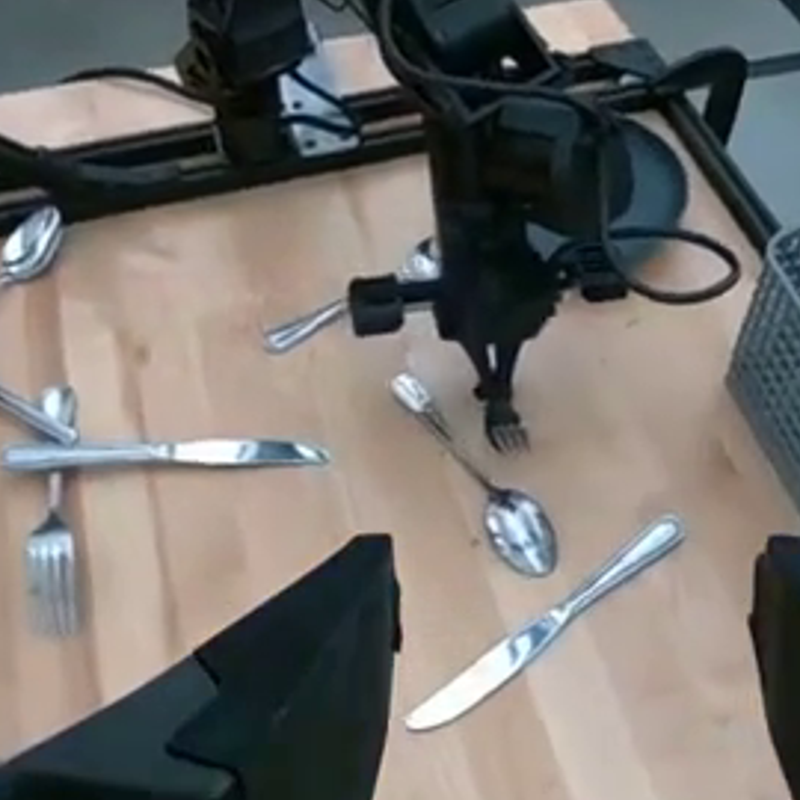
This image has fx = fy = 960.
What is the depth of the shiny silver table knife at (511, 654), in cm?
60.5
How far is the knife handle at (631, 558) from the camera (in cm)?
63.1
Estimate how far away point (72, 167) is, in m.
0.744
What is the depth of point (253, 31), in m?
0.709
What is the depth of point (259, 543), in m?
0.610
